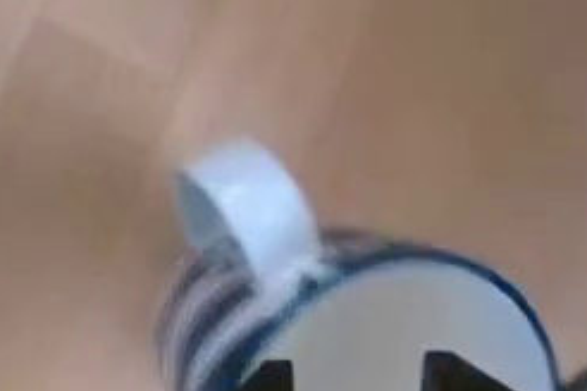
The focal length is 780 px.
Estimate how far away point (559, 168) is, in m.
0.288
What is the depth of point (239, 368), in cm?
15.1
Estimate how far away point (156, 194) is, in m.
0.238
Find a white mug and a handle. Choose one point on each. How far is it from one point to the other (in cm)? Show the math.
White mug: pixel (340, 301), depth: about 15.1 cm
Handle: pixel (239, 191), depth: about 15.3 cm
Difference across the image: about 2.9 cm
Depth difference = 15.3 - 15.1 = 0.2 cm
Distance = sqrt(difference across the image^2 + depth difference^2) = sqrt(2.9^2 + 0.2^2) = 2.9 cm
